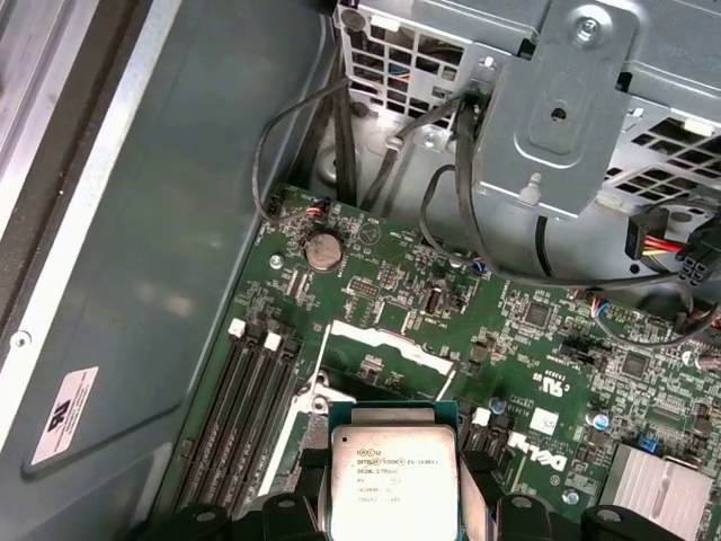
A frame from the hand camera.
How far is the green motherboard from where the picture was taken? About 0.242 metres.
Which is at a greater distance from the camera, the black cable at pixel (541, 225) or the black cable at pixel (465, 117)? The black cable at pixel (541, 225).
